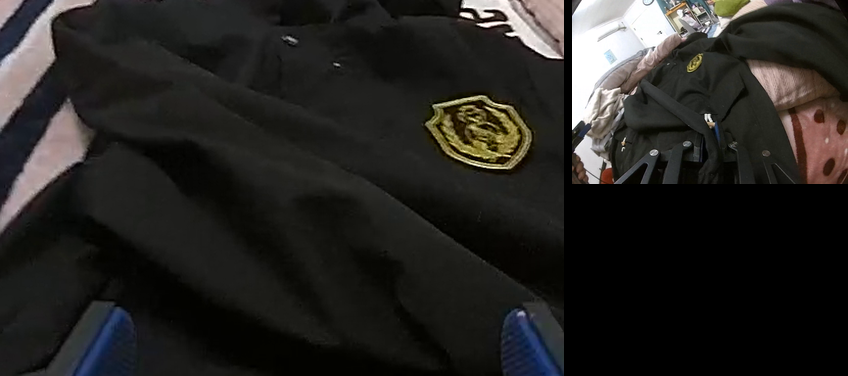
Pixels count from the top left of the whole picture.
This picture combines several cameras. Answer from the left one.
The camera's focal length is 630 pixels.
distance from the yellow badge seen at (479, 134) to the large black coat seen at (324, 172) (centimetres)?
21 centimetres.
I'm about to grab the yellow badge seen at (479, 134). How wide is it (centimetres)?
9 centimetres.
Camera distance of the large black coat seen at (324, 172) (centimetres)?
33 centimetres.
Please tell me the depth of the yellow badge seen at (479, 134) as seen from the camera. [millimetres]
494 millimetres.
